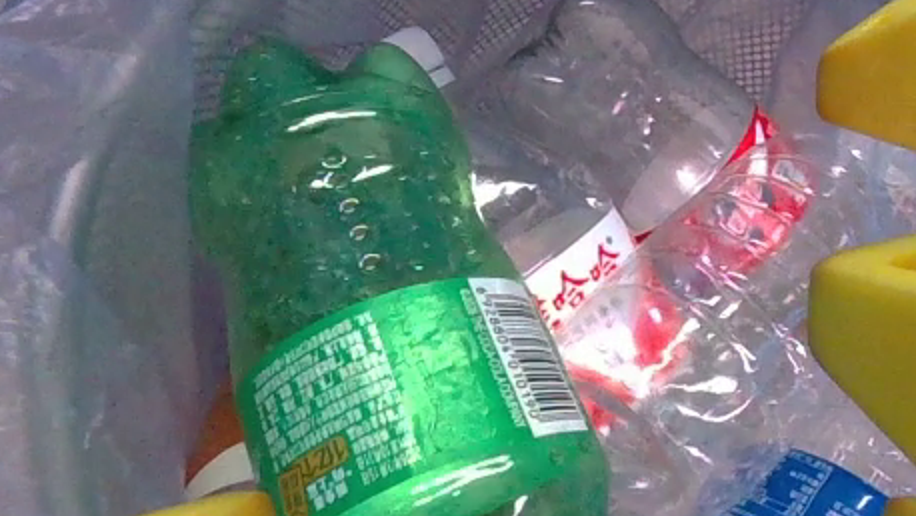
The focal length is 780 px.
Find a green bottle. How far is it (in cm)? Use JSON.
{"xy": [429, 459], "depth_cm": 12.2}
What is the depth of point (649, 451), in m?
0.198
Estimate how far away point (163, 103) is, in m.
0.146
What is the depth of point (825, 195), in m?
0.232
